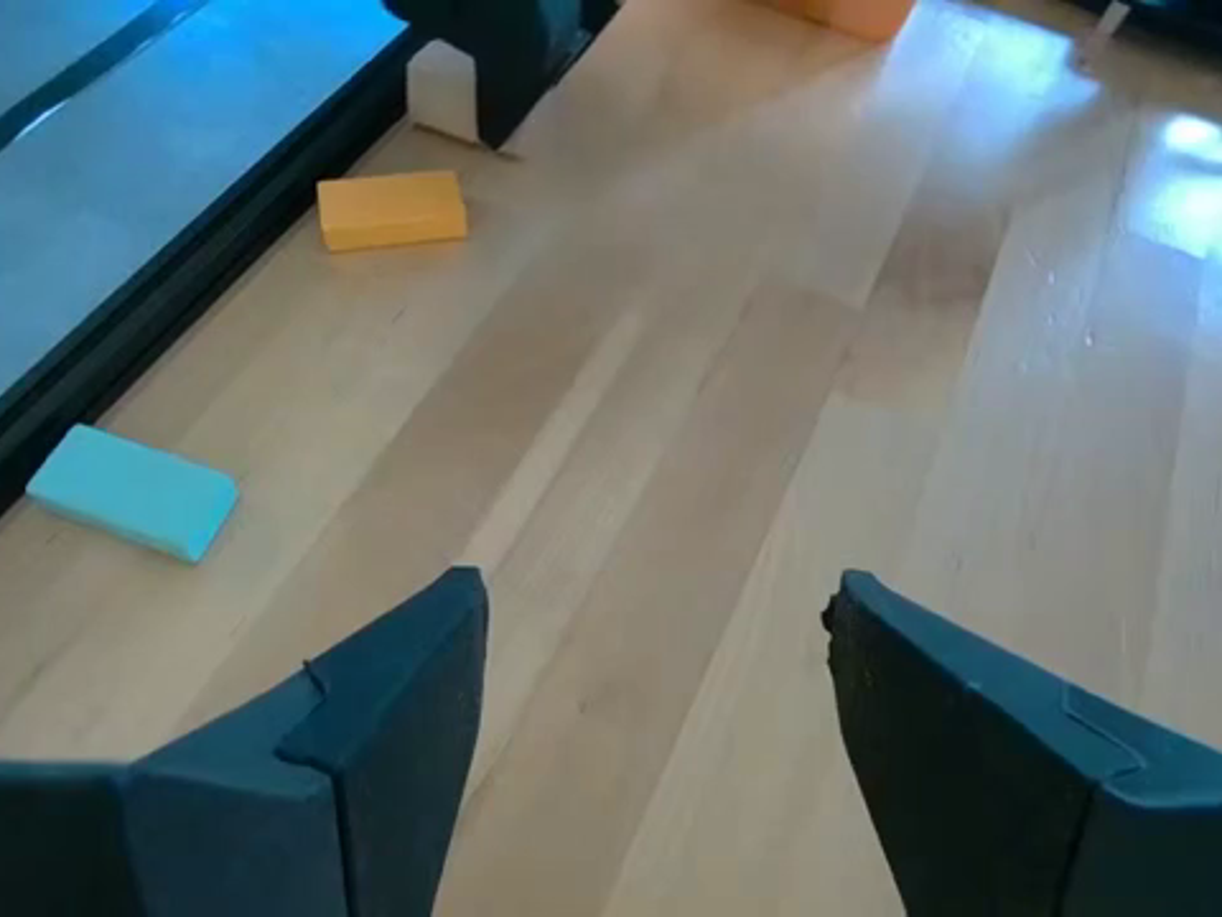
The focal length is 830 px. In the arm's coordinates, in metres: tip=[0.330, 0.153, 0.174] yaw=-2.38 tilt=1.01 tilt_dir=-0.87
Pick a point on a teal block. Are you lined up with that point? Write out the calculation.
Teal block: pixel (108, 482)
Where the gripper would land, going straight down: (566, 878)
Gap right in the image ≈ -0.160 m
Gap up in the image ≈ 0.114 m
Image right, in the arm's axes = (cos(yaw), sin(yaw)) = (cos(-2.38), sin(-2.38)) = (-0.724, -0.690)
Image up, in the arm's axes = (-sin(yaw), cos(yaw)) = (0.690, -0.724)
Move = gap right × image right + gap up × image up = -0.160 × (-0.724, -0.690) + 0.114 × (0.690, -0.724) = (0.195, 0.028) m
New position = tip + move = (0.330, 0.153) + (0.195, 0.028) = (0.525, 0.181) m
Length of the move = √(0.195² + 0.028²) = 0.197 m
Lined up (within 0.02 m)? 0.197 ≥ 0.02, so no
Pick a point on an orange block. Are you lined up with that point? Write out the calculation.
Orange block: pixel (380, 207)
Where the gripper would land, going straight down: (566, 878)
Gap right in the image ≈ -0.087 m
Gap up in the image ≈ 0.256 m
Image right, in the arm's axes = (cos(yaw), sin(yaw)) = (cos(-2.38), sin(-2.38)) = (-0.724, -0.690)
Image up, in the arm's axes = (-sin(yaw), cos(yaw)) = (0.690, -0.724)
Move = gap right × image right + gap up × image up = -0.087 × (-0.724, -0.690) + 0.256 × (0.690, -0.724) = (0.240, -0.125) m
New position = tip + move = (0.330, 0.153) + (0.240, -0.125) = (0.570, 0.028) m
Length of the move = √(0.240² + (-0.125)²) = 0.271 m
Lined up (within 0.02 m)? 0.271 ≥ 0.02, so no
